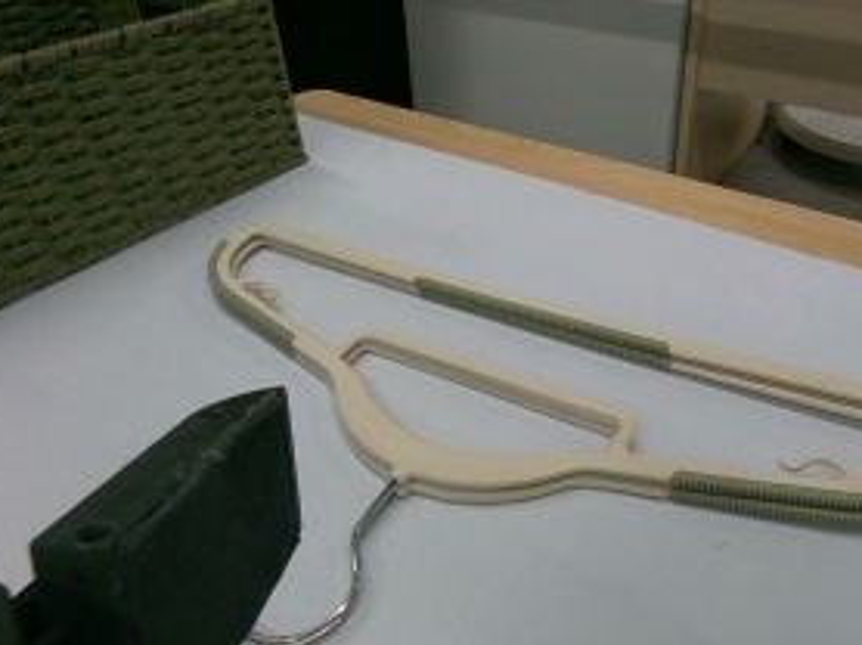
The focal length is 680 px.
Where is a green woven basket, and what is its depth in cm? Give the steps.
Location: (60, 147)
Edges: (40, 46), (95, 263)
Apparent span = sqrt((95 - 40)^2 + (263 - 46)^2) = 224 px
Physical span: about 12.1 cm
Depth = focal length * physical span / apparent span = 680 * 12.1 / 224 = 36.7 cm
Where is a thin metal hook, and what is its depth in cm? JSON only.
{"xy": [268, 643], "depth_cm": 23.0}
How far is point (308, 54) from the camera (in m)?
1.59
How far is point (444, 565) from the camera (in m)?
0.25
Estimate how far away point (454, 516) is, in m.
0.27
